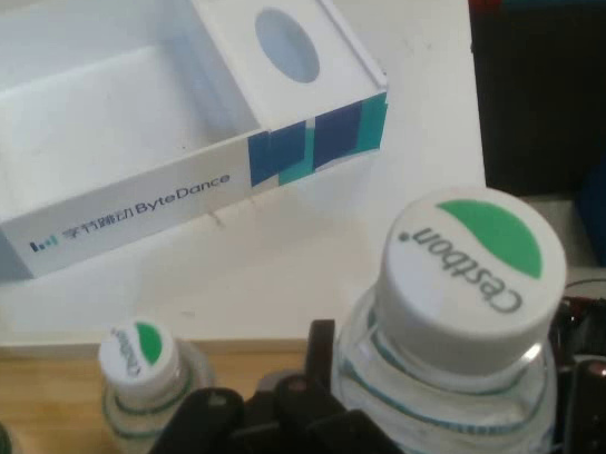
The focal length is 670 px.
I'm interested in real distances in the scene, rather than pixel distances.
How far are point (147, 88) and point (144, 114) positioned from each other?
0.100 feet

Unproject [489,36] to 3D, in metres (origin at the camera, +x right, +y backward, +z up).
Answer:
(0.327, -1.195, 0.335)

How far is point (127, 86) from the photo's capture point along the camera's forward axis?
0.63 m

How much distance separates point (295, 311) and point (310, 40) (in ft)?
0.73

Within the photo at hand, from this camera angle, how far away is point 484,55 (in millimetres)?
1200

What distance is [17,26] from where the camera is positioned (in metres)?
0.56

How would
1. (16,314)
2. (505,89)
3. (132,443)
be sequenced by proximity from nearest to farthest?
(132,443) → (16,314) → (505,89)

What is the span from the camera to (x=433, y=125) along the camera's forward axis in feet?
2.04

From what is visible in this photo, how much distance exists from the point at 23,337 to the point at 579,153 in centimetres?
107.0

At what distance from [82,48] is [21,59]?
0.175 feet

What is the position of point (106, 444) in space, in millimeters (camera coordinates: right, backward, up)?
(-134, -461, -149)

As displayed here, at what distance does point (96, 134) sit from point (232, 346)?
0.24 meters

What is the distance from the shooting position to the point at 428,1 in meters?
0.71

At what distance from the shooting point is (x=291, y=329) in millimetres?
513

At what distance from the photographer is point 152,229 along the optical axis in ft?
1.79

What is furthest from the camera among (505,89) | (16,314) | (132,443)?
(505,89)

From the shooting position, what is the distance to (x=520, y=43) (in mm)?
1204

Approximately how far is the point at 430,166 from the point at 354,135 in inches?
3.12

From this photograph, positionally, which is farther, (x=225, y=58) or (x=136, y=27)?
(x=136, y=27)

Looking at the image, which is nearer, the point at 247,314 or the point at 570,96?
the point at 247,314

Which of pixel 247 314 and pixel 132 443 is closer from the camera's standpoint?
pixel 132 443

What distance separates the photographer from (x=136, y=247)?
54.4 centimetres

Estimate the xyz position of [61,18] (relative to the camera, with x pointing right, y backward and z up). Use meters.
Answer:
(-0.204, -0.575, 0.177)
